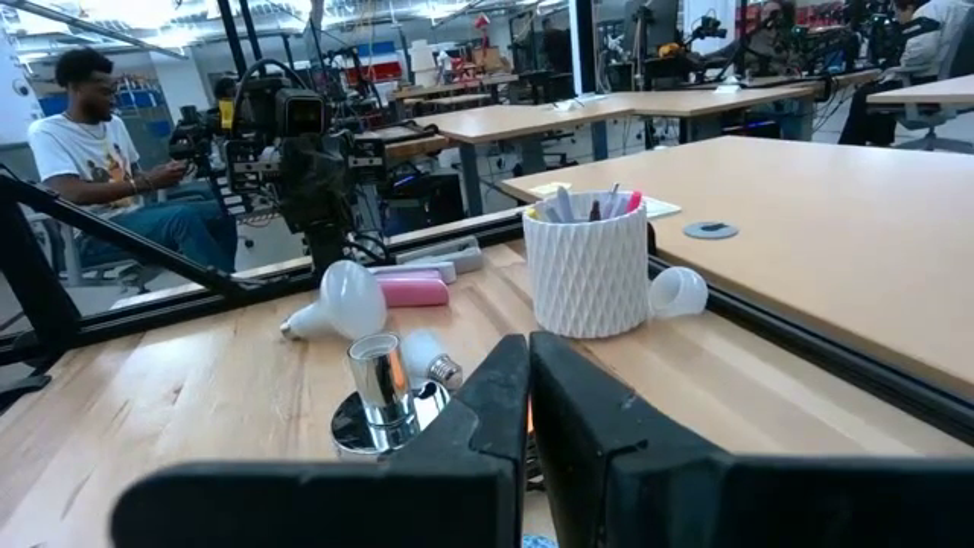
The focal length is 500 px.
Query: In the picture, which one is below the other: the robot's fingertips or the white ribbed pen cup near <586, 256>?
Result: The robot's fingertips.
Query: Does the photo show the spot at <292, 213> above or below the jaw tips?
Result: Above.
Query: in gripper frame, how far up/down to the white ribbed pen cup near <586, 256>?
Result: Down 8.9 cm.
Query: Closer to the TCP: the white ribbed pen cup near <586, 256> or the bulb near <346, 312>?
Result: The white ribbed pen cup.
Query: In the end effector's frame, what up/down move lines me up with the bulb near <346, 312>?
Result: Down 16.9 cm.
